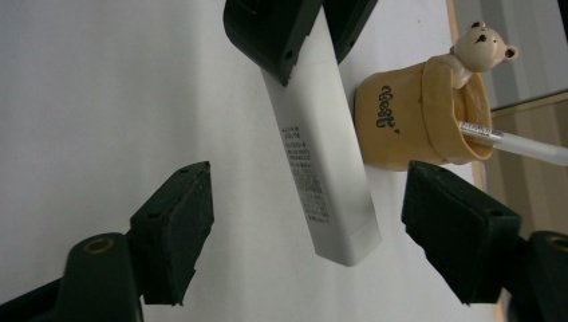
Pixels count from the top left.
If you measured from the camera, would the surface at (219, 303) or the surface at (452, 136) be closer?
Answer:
the surface at (219, 303)
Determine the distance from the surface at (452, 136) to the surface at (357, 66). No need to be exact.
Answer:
111 millimeters
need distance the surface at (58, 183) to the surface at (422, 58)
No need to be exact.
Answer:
369 millimeters
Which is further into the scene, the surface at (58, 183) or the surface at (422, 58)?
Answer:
the surface at (422, 58)
